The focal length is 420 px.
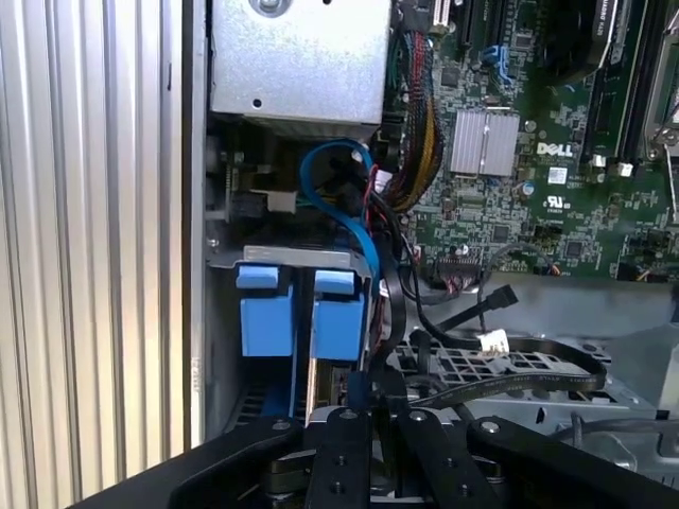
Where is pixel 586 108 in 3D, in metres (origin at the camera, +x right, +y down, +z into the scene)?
(0.173, -0.106, 0.291)

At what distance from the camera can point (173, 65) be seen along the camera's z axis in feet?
0.992

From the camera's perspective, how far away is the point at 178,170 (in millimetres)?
316

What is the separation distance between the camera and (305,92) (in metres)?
0.151

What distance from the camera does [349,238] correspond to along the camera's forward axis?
227 mm

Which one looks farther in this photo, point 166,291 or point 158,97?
point 166,291

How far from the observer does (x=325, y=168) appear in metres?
0.241

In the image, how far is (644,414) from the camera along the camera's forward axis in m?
0.251

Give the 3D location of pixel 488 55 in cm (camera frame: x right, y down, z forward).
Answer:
(9.7, -13.3, 27.2)

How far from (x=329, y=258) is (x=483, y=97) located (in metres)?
0.191

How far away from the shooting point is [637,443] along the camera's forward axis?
25.5 centimetres

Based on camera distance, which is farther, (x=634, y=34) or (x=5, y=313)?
(x=5, y=313)

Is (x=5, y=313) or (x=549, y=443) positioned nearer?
(x=549, y=443)

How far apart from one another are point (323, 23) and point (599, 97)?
0.230m

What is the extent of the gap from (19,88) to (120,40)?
83mm

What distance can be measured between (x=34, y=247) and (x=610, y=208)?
440 mm

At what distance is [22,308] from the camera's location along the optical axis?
13.27 inches

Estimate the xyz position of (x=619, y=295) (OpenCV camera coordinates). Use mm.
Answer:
(224, 29, 333)

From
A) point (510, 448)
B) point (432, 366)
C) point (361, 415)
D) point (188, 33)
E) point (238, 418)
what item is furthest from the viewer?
point (432, 366)

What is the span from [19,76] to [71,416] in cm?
27.4

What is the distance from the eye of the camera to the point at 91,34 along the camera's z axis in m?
0.297

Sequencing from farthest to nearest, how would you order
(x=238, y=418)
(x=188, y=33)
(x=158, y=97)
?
(x=158, y=97) > (x=238, y=418) > (x=188, y=33)

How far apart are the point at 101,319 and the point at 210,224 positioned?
22.4 cm
